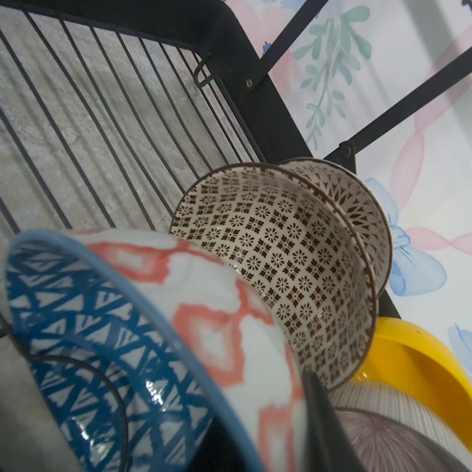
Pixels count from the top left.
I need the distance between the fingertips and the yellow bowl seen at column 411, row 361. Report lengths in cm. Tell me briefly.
Estimated at 16.9 cm.
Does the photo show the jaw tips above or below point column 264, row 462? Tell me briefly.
In the photo, the jaw tips are above point column 264, row 462.
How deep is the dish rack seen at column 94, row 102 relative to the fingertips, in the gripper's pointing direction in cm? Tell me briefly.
Close to 14.0 cm.
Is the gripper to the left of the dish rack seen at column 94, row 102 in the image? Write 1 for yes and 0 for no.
0
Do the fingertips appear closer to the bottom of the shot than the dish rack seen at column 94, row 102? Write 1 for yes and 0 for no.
1.
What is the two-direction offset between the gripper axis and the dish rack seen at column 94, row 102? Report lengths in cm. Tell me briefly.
Move 12.0 cm to the left and 8.3 cm up.
